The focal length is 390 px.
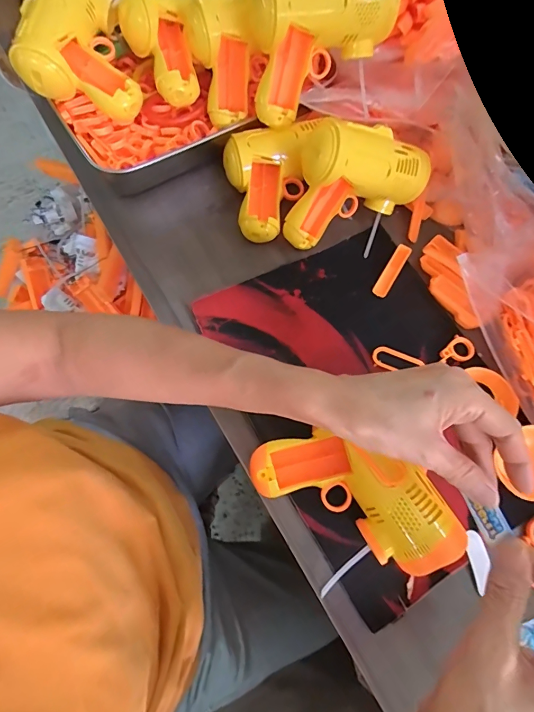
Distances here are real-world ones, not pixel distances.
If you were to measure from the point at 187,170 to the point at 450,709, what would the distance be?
48.9cm

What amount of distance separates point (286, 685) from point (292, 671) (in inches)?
0.83

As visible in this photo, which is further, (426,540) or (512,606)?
(426,540)

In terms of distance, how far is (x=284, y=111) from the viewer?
1.224 ft

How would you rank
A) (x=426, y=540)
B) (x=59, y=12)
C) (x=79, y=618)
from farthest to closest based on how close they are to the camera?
(x=59, y=12) → (x=426, y=540) → (x=79, y=618)

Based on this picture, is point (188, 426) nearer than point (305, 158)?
No

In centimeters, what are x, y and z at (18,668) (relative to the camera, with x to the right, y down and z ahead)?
(-10.8, 13.5, 16.8)

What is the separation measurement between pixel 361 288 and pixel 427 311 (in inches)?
2.78

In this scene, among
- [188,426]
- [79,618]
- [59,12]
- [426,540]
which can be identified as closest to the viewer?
[79,618]

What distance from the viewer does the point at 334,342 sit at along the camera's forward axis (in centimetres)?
38.8

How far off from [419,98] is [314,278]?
0.663 ft

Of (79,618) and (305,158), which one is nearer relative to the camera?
(79,618)

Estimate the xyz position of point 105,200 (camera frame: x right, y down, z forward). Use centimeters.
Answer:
(-18.6, -17.9, 42.9)

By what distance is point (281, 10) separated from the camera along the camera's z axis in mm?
321

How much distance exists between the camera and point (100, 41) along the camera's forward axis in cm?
37.6

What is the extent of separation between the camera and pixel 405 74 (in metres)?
0.427

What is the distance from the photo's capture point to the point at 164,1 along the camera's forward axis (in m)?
0.363

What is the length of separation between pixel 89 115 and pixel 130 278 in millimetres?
236

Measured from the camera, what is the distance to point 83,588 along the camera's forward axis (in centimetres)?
21.8

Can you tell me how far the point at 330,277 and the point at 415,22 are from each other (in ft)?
0.874

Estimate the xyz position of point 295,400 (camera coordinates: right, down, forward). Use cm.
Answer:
(1.7, 2.7, 24.0)

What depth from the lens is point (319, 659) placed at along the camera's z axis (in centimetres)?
62.8

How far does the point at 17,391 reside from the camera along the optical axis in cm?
25.1
